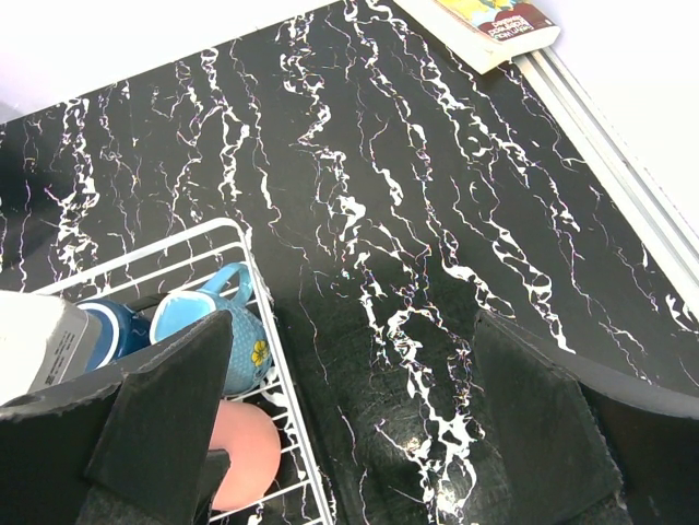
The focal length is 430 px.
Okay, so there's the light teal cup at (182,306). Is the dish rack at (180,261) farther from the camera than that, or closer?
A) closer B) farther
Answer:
B)
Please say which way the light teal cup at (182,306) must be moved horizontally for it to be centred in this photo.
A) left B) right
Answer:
B)
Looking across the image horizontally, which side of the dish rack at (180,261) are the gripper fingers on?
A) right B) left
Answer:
A)
